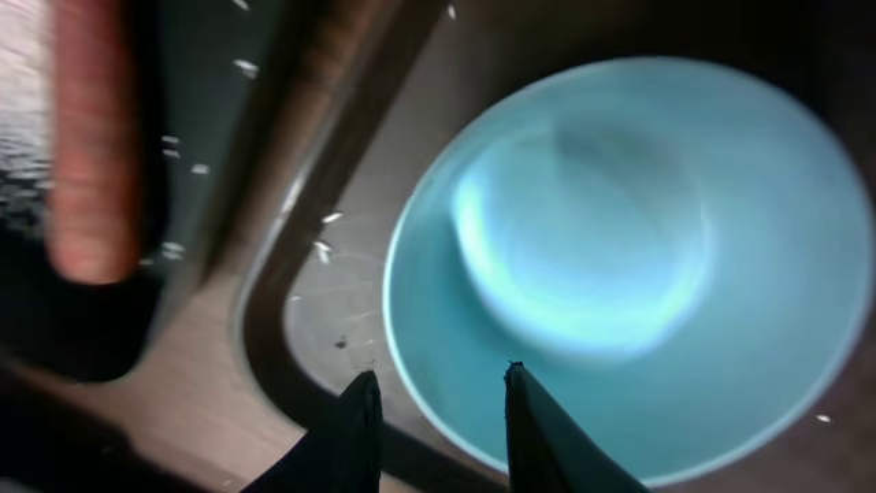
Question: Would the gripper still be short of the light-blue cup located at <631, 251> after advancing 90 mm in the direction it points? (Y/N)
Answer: N

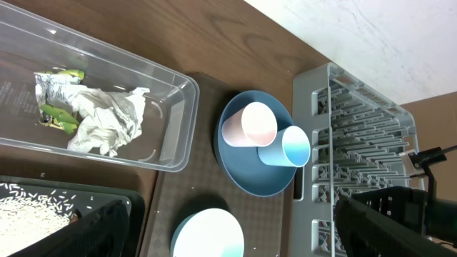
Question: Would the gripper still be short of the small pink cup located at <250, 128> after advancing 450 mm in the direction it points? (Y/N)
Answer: N

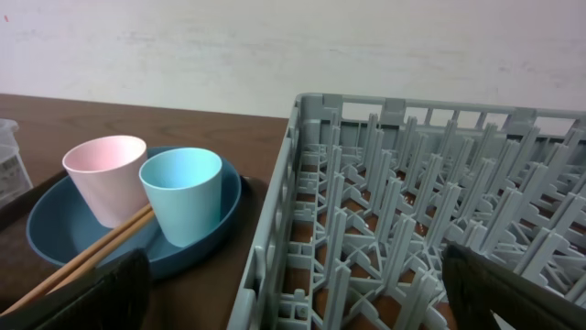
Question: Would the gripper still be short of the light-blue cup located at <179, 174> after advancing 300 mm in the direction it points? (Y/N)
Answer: N

